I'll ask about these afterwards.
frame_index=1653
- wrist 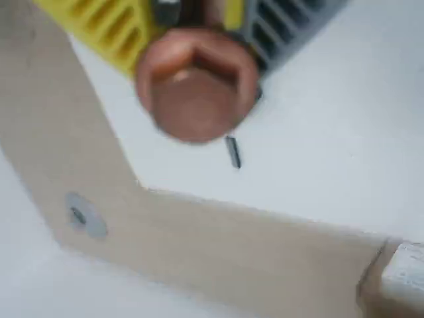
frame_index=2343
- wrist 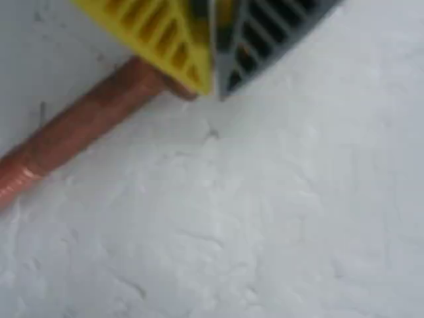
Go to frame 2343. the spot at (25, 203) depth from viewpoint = 15.0 cm
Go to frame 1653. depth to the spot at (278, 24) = 7.9 cm
